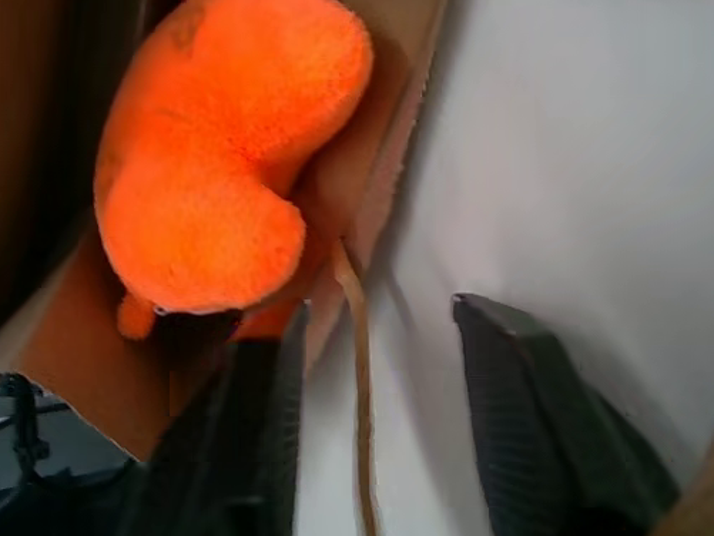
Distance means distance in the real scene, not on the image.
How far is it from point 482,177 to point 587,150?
2.4cm

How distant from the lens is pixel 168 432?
0.227ft

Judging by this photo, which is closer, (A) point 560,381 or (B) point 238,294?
(A) point 560,381

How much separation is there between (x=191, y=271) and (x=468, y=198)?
5.8 centimetres

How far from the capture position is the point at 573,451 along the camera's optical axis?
0.063m

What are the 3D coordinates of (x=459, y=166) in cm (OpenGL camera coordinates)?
(2.1, 2.1, -11.5)

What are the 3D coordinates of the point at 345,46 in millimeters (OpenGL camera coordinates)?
(-2, 44, -110)

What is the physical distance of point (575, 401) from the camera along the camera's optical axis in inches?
2.65

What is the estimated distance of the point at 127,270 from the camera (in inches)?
4.74

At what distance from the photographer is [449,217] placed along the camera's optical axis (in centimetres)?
11.7

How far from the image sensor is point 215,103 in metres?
0.116

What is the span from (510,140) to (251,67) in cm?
5.4

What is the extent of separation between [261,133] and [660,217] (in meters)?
0.076

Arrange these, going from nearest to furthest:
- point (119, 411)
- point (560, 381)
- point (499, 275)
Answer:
point (560, 381) < point (499, 275) < point (119, 411)

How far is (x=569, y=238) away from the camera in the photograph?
9.1 cm

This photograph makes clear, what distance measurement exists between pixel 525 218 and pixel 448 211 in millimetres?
21

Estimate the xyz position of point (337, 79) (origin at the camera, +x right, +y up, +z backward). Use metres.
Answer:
(-0.004, 0.038, -0.111)

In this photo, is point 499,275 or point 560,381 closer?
point 560,381

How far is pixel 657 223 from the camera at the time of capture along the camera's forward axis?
0.079 m

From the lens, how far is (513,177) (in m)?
0.102

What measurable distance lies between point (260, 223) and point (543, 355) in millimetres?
62

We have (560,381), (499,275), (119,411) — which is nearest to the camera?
(560,381)
